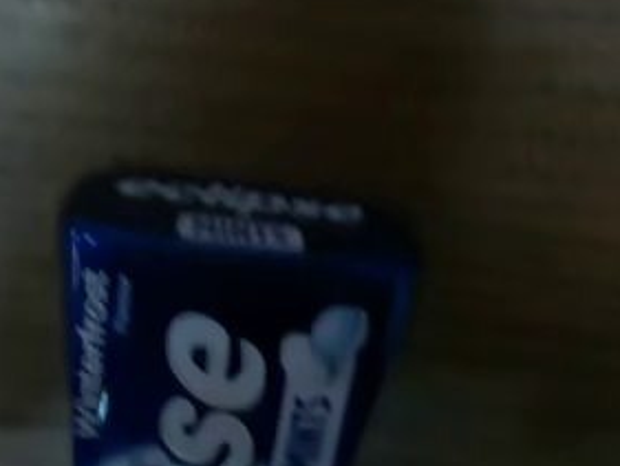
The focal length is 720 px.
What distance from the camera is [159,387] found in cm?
7.8

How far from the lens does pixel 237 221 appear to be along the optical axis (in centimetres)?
8.0

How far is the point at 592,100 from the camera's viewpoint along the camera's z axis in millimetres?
90

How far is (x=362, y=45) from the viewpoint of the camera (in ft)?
0.28

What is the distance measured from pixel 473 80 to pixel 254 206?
2.9 cm

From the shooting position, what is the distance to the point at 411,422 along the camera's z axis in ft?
0.34

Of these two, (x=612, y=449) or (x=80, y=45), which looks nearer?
(x=80, y=45)

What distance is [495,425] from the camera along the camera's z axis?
0.346 feet

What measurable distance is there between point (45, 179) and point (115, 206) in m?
0.02

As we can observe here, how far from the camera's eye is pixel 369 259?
7.7 cm

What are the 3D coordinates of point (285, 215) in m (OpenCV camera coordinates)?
(-0.003, -0.002, 0.084)

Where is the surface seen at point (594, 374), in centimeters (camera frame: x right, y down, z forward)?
(3.9, 2.0, 10.3)

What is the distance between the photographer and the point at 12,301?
0.10m

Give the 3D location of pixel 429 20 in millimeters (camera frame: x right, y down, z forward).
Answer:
(13, -24, 85)

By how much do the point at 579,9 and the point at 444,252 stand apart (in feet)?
0.10

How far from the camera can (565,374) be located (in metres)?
0.10

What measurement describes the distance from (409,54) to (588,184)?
0.03 meters
